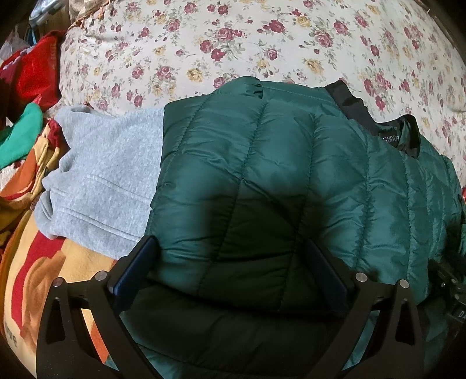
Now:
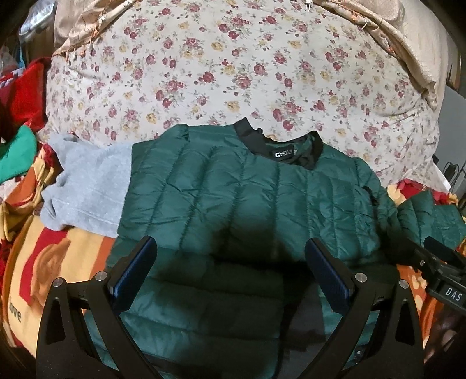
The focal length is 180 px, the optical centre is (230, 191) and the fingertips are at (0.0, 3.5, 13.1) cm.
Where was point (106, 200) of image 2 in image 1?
[119, 195]
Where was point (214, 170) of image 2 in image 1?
[328, 158]
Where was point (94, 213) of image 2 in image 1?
[97, 218]
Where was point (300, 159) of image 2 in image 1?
[407, 150]
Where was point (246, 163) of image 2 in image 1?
[369, 148]
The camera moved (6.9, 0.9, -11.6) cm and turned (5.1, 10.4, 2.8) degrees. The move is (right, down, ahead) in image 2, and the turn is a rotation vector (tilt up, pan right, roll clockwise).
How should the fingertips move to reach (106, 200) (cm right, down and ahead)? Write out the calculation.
In image 1: (119, 195)
Lens distortion: too large to triangulate
Depth by eye ≈ 24.9 cm
Right of the camera ≈ -20.8 cm
Down from the camera ≈ 1.6 cm
From the fingertips = (right, down, depth) - fingertips = (-20.8, 1.6, 24.9) - (0.0, 3.5, 13.1) = (-20.8, -1.9, 11.8) cm
Between the fingers? no
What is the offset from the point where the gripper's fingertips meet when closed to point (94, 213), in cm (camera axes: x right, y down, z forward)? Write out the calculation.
In image 1: (97, 218)
Lens distortion: too large to triangulate
Depth by eye ≈ 22.2 cm
Right of the camera ≈ -21.5 cm
Down from the camera ≈ 3.5 cm
From the fingertips = (right, down, depth) - fingertips = (-21.5, 3.5, 22.2) - (0.0, 3.5, 13.1) = (-21.5, 0.0, 9.1) cm
Between the fingers? no
